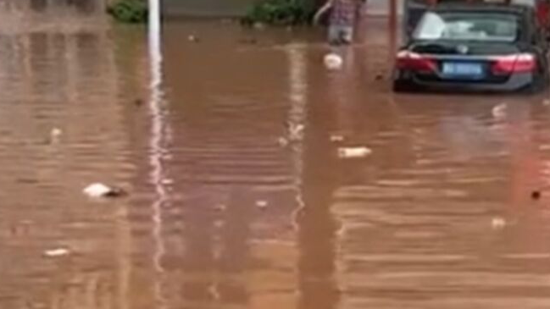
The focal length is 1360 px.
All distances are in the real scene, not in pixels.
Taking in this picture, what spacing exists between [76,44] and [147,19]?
5.08 m

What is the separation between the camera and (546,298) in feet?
23.4

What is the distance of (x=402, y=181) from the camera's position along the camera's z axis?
1063 centimetres

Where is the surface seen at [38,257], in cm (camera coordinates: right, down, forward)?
(-139, 61, 813)

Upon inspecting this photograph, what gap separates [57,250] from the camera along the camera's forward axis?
27.3 ft

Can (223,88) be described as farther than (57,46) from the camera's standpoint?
No

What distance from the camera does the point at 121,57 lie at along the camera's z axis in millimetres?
21160

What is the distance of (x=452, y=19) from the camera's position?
53.8 feet

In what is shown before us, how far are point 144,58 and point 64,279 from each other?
1358cm

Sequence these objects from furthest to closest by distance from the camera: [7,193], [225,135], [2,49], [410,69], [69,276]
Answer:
[2,49] → [410,69] → [225,135] → [7,193] → [69,276]

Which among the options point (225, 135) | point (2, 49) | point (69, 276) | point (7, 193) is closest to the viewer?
point (69, 276)

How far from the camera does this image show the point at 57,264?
7955 millimetres

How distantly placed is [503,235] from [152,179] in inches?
127

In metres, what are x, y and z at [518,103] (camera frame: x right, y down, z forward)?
(2.76, -0.58, 15.35)

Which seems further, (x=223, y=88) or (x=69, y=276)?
(x=223, y=88)

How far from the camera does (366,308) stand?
6976 millimetres

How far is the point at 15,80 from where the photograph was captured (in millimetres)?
18007

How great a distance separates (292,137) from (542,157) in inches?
97.5

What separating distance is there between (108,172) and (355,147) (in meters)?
2.43

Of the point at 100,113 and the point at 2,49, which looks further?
the point at 2,49

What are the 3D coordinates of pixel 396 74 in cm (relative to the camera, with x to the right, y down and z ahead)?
(147, -98, 1644)

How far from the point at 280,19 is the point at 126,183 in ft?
58.4

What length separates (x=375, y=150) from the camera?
1219cm
